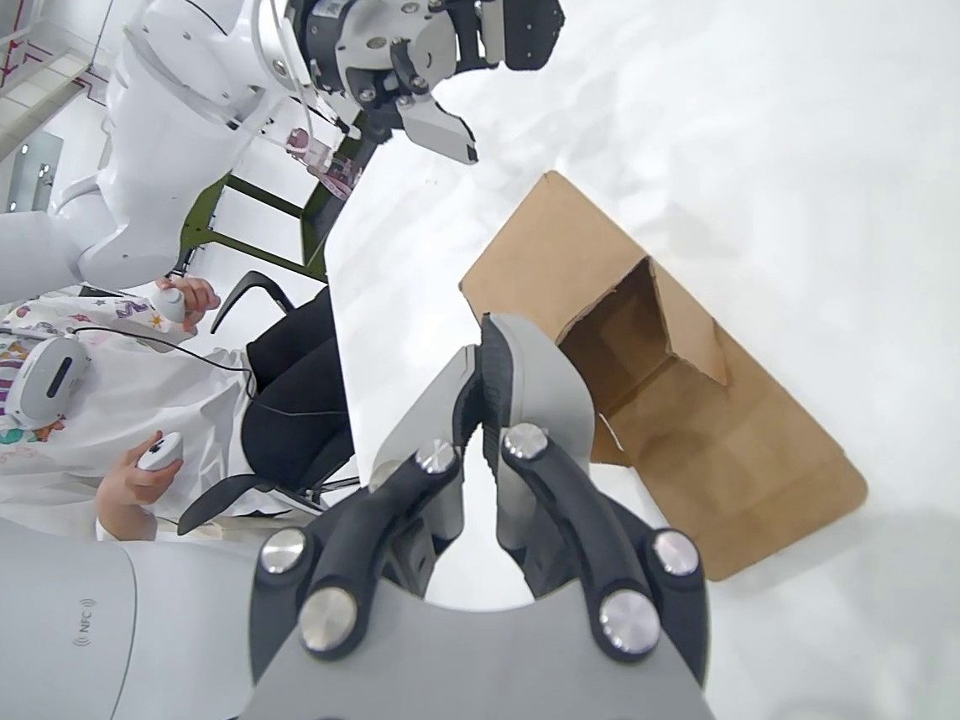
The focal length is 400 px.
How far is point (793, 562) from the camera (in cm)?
15.4
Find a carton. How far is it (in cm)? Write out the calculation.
Pixel: (736, 465)
Edges: (499, 233), (801, 537)
Span in pixels = √((801 - 499)² + (537 - 233)²) = 429 px
Actual span ≈ 19.5 cm
Distance from the camera = focal length · actual span / span in pixels = 400 · 19.5 / 429 = 18.2 cm
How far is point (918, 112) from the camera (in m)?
0.16
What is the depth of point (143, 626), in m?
0.32
